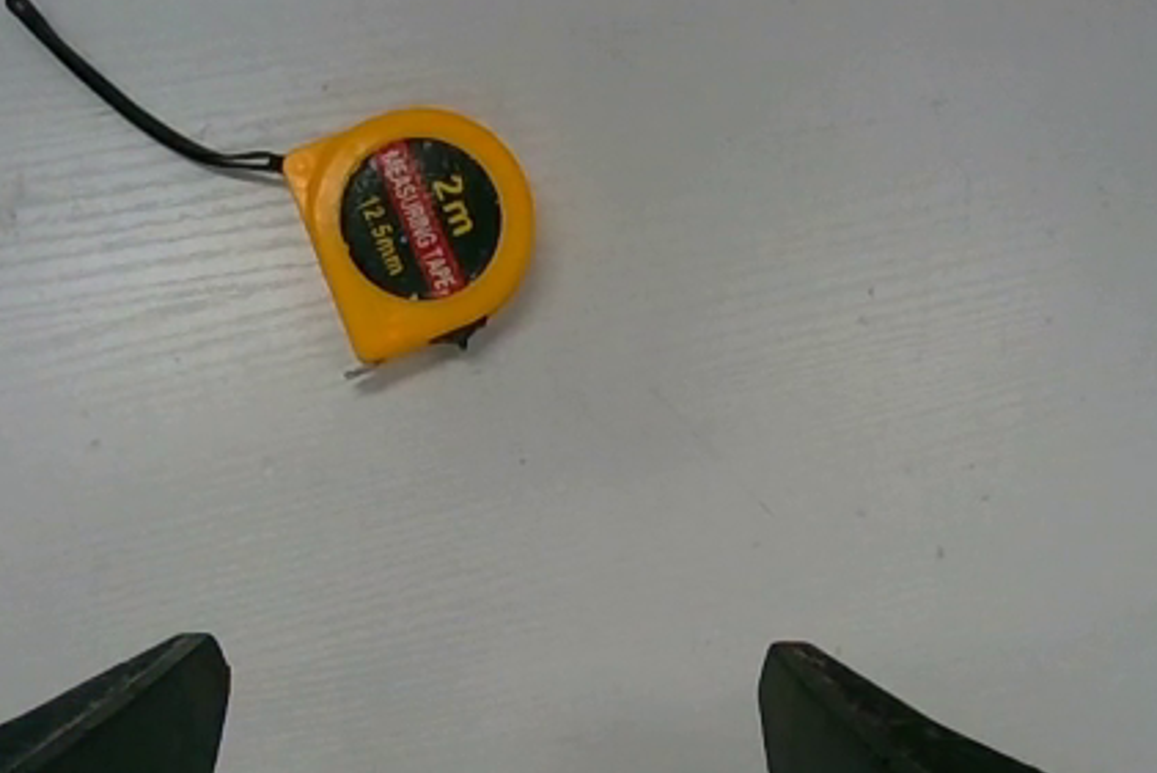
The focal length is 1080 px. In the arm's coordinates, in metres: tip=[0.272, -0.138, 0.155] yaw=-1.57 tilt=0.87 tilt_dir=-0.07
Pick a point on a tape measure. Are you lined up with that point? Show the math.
Tape measure: at (416, 207)
Where the gripper would land if lowered straight down: (464, 596)
Error right in the picture ≈ -0.013 m
Error up in the picture ≈ 0.097 m
Picture right, in the arm's axes = (cos(yaw), sin(yaw)) = (cos(-1.57), sin(-1.57)) = (0.001, -1.000)
Picture up, in the arm's axes = (-sin(yaw), cos(yaw)) = (1.000, 0.001)
Move = error right × picture right + error up × picture up = -0.013 × (0.001, -1.000) + 0.097 × (1.000, 0.001) = (0.097, 0.013) m
Goal = tip + move = (0.272, -0.138) + (0.097, 0.013) = (0.369, -0.125) m
Length of the move = √(0.097² + 0.013²) = 0.098 m
Lined up (within 0.02 m)? 0.098 ≥ 0.02, so no
